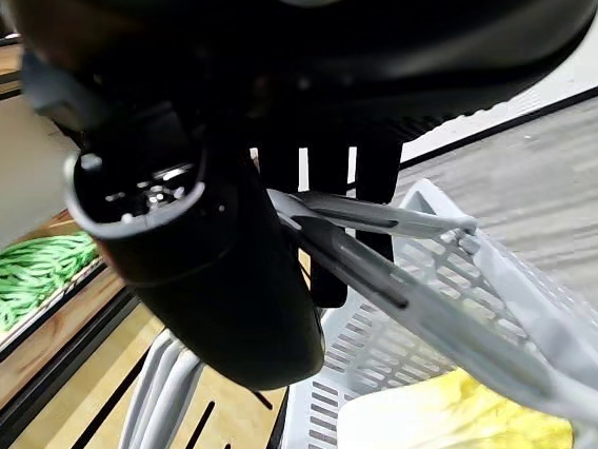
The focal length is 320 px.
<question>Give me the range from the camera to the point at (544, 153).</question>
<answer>~1243 mm</answer>
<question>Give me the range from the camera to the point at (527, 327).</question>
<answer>~122 mm</answer>
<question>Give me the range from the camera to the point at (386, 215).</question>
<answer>~104 mm</answer>
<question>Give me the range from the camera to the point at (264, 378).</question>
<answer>~75 mm</answer>
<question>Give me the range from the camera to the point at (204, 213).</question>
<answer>~51 mm</answer>
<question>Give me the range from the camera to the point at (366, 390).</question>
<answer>~322 mm</answer>
